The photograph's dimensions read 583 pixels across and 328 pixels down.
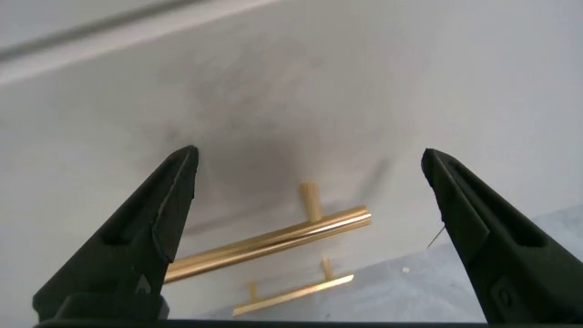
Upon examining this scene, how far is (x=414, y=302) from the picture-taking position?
1.771 feet

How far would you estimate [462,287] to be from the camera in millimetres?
537

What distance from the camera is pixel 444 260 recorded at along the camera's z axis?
56.2 centimetres

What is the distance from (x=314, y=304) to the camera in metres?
0.570

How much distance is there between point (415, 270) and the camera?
0.566m

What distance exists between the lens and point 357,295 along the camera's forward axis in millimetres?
565

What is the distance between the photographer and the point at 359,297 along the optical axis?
0.563m
